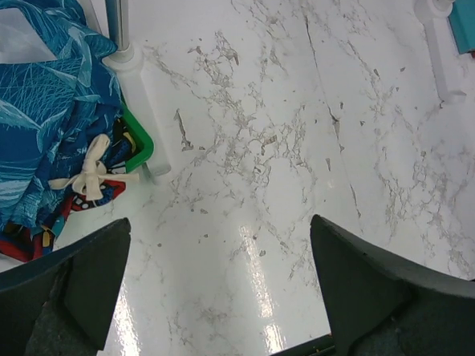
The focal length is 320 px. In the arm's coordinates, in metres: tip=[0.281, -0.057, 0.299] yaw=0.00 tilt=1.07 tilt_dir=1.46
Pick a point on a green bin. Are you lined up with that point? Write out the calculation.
Green bin: at (140, 143)
Spot straight below the gripper: (178, 235)
Offset right in the picture ≈ -0.052 m
Offset up in the picture ≈ 0.107 m
Picture right, in the arm's axes = (cos(yaw), sin(yaw)) = (cos(0.00), sin(0.00)) = (1.000, 0.000)
Picture up, in the arm's axes = (-sin(yaw), cos(yaw)) = (0.000, 1.000)
Move = offset right × picture right + offset up × picture up = -0.052 × (1.000, 0.000) + 0.107 × (0.000, 1.000) = (-0.052, 0.107) m
Target = tip + move = (0.281, -0.057) + (-0.052, 0.107) = (0.229, 0.050) m
Distance to move = √((-0.052)² + 0.107²) = 0.119 m
Lined up (within 0.02 m)? 0.119 ≥ 0.02, so no
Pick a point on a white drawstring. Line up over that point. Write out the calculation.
White drawstring: at (90, 174)
Spot straight below the gripper: (178, 235)
Offset right in the picture ≈ -0.099 m
Offset up in the picture ≈ 0.060 m
Picture right, in the arm's axes = (cos(yaw), sin(yaw)) = (cos(0.00), sin(0.00)) = (1.000, 0.000)
Picture up, in the arm's axes = (-sin(yaw), cos(yaw)) = (0.000, 1.000)
Move = offset right × picture right + offset up × picture up = -0.099 × (1.000, 0.000) + 0.060 × (0.000, 1.000) = (-0.099, 0.060) m
Target = tip + move = (0.281, -0.057) + (-0.099, 0.060) = (0.182, 0.003) m
Distance to move = √((-0.099)² + 0.060²) = 0.116 m
Lined up to begin with (within 0.02 m)? 0.116 ≥ 0.02, so no
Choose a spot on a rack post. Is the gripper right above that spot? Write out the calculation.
Rack post: at (114, 23)
Spot straight below the gripper: (178, 235)
Offset right in the picture ≈ -0.084 m
Offset up in the picture ≈ 0.230 m
Picture right, in the arm's axes = (cos(yaw), sin(yaw)) = (cos(0.00), sin(0.00)) = (1.000, 0.000)
Picture up, in the arm's axes = (-sin(yaw), cos(yaw)) = (0.000, 1.000)
Move = offset right × picture right + offset up × picture up = -0.084 × (1.000, 0.000) + 0.230 × (0.000, 1.000) = (-0.084, 0.230) m
Target = tip + move = (0.281, -0.057) + (-0.084, 0.230) = (0.197, 0.173) m
Distance to move = √((-0.084)² + 0.230²) = 0.245 m
Lined up (within 0.02 m)? 0.245 ≥ 0.02, so no
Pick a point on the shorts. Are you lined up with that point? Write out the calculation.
Shorts: at (34, 111)
Spot straight below the gripper: (178, 235)
Offset right in the picture ≈ -0.141 m
Offset up in the picture ≈ 0.105 m
Picture right, in the arm's axes = (cos(yaw), sin(yaw)) = (cos(0.00), sin(0.00)) = (1.000, 0.000)
Picture up, in the arm's axes = (-sin(yaw), cos(yaw)) = (0.000, 1.000)
Move = offset right × picture right + offset up × picture up = -0.141 × (1.000, 0.000) + 0.105 × (0.000, 1.000) = (-0.141, 0.105) m
Target = tip + move = (0.281, -0.057) + (-0.141, 0.105) = (0.140, 0.048) m
Distance to move = √((-0.141)² + 0.105²) = 0.176 m
Lined up (within 0.02 m)? 0.176 ≥ 0.02, so no
